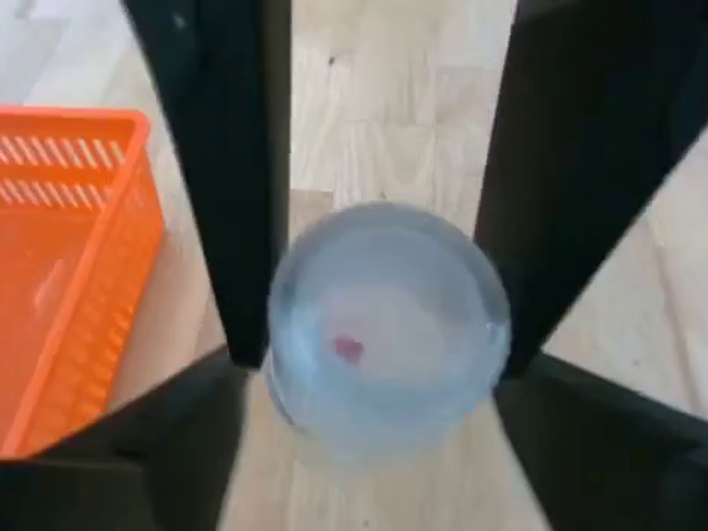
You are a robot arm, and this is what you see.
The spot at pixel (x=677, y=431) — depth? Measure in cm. roughly 6.5 centimeters
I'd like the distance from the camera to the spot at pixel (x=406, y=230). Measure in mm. roughly 67 millimeters
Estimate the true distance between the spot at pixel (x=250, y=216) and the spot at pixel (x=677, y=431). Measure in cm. roughly 6.3 centimeters
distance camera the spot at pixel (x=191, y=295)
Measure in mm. roughly 206 millimeters
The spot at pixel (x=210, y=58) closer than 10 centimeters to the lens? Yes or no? yes
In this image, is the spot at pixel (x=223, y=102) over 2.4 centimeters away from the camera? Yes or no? yes
